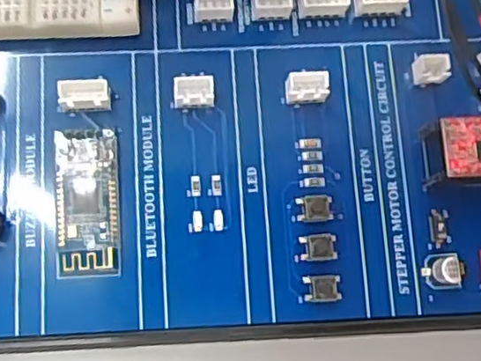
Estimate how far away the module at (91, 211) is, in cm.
16.1
